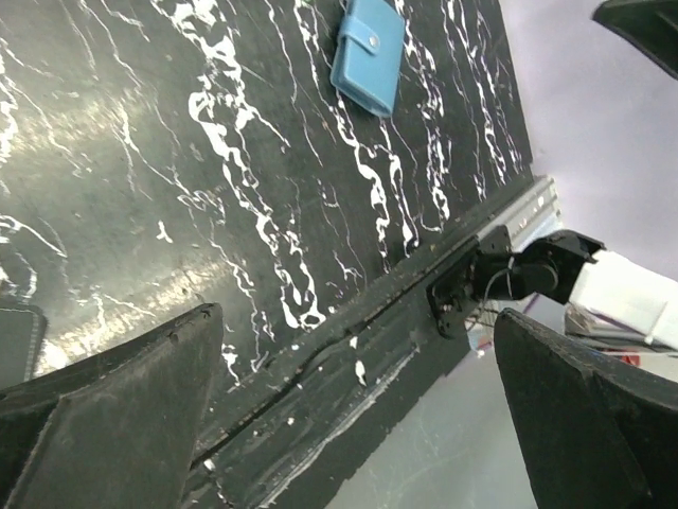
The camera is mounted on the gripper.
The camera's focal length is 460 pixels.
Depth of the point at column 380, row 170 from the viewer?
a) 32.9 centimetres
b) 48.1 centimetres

b)

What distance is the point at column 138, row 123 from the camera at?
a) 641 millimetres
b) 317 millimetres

b)

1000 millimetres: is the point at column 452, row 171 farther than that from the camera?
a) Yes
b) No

b)

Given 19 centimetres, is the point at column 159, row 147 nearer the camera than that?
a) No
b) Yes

a)

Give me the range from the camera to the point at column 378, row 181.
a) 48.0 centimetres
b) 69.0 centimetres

a)

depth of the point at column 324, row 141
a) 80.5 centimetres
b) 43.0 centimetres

b)

